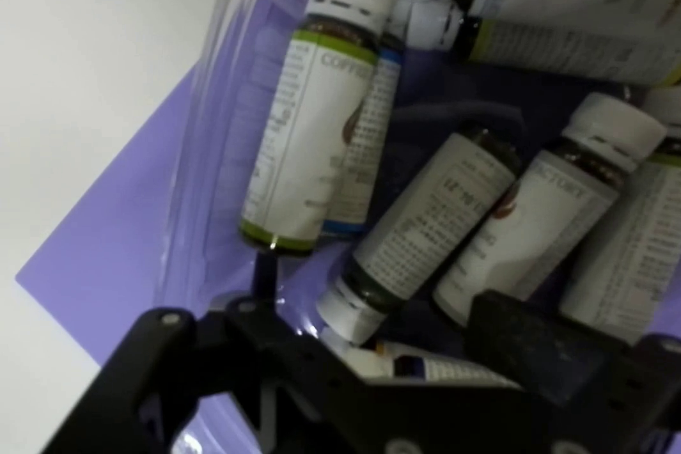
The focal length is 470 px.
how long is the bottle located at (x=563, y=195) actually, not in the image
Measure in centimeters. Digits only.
7.5
